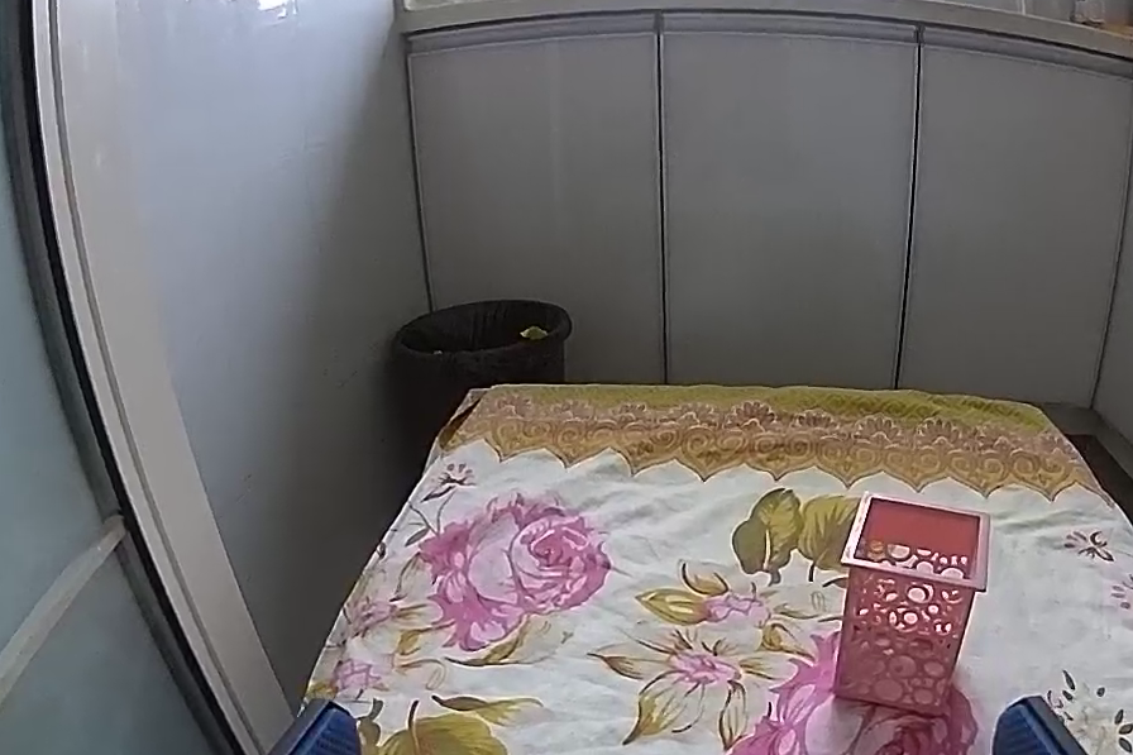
Prompt: Seen from the wrist camera, is moving the black waste bin at (481, 356) toward the pink perforated holder at (912, 602) a move to the right or to the left?
Response: right

Prompt: versus the pink perforated holder at (912, 602), is the black waste bin at (481, 356) farther or closer in camera depth?
Response: farther

Prompt: To bring the pink perforated holder at (912, 602) over to the black waste bin at (481, 356), does the robot need to move it down or up in the image?
Response: up

